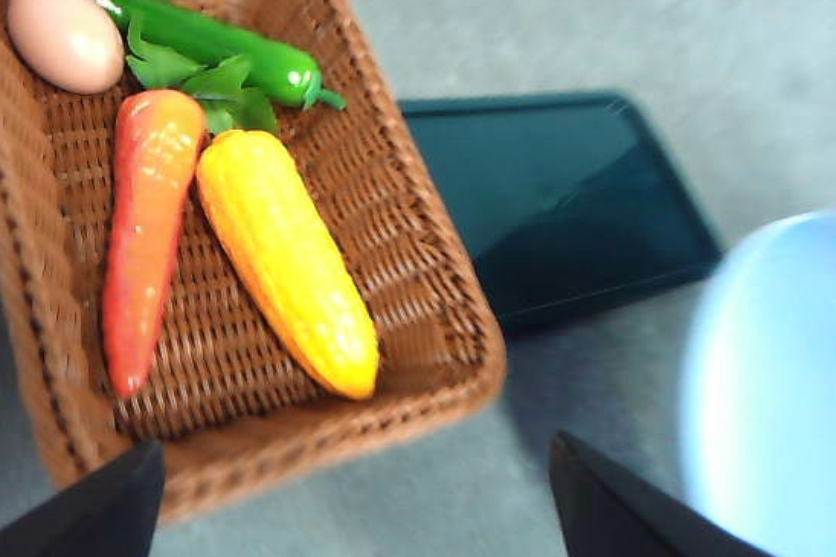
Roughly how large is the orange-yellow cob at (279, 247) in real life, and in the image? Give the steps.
True size ≈ 13.4 cm
Edge pixels: (224, 138), (357, 399)
Apparent size = √((357 − 224)² + (399 − 138)²) = 293 px
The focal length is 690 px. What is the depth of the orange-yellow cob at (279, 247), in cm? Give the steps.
Depth = focal length × true size / apparent size = 690 × 13.4 / 293 = 31.6 cm
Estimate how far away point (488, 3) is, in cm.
55.3
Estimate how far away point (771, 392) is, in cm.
32.6
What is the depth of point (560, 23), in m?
0.58
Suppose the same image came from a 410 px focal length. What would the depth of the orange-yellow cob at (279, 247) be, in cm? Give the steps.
Depth = focal length × true size / apparent size = 410 × 13.4 / 293 = 18.8 cm
